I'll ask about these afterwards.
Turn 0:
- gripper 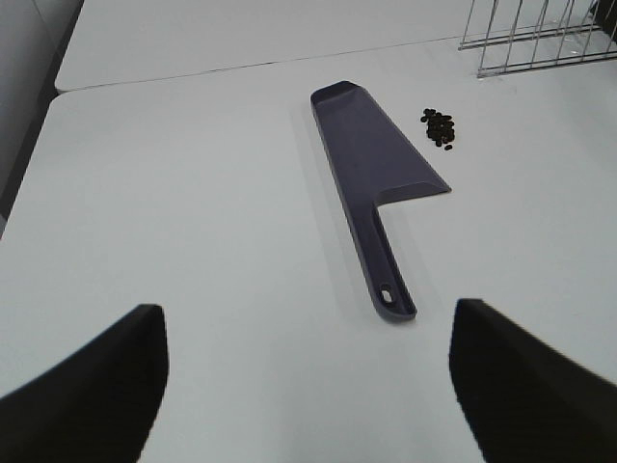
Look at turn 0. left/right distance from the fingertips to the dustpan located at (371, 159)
Right 7.8 cm
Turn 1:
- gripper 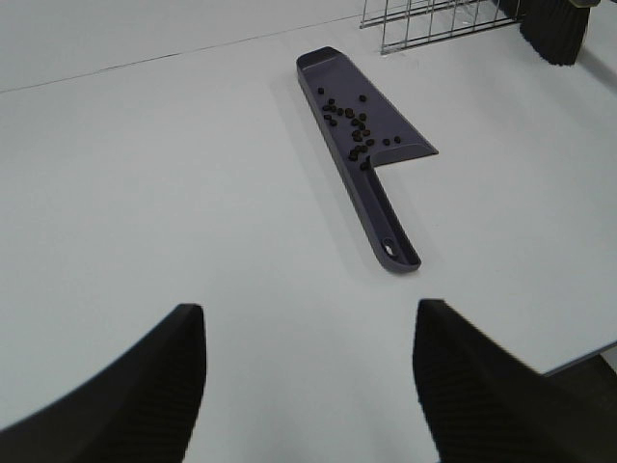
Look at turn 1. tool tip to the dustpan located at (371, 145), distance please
About 41.8 cm
